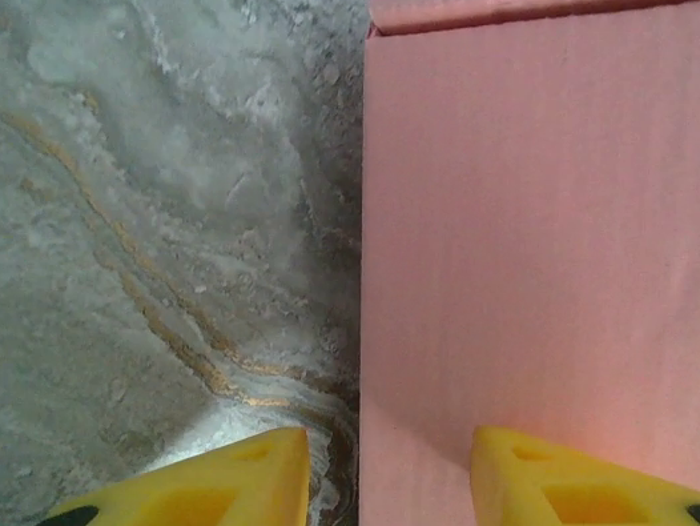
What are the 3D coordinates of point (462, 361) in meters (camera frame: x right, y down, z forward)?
(0.020, 0.017, 0.090)

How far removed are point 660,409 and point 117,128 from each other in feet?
0.323

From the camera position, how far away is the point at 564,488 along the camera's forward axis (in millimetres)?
68

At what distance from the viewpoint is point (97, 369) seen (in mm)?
90

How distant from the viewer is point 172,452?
0.328ft

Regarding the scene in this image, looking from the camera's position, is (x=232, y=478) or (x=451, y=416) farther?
(x=451, y=416)

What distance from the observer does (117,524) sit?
62 mm

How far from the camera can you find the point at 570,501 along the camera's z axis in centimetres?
6.9

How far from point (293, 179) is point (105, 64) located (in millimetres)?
39

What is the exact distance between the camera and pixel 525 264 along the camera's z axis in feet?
0.272

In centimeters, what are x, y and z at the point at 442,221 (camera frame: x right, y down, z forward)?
(1.5, -0.7, 8.6)

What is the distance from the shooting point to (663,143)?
73 mm

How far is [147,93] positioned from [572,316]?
0.079 metres

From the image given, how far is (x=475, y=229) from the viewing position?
84 millimetres

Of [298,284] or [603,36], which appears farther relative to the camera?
[298,284]

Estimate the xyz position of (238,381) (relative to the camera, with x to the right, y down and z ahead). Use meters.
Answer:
(-0.022, 0.024, 0.106)

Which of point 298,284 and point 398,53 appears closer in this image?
point 398,53

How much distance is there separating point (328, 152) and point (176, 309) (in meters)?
0.044

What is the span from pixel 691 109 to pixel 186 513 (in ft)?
0.298

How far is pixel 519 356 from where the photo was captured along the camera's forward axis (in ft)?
0.282

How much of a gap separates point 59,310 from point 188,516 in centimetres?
3.8
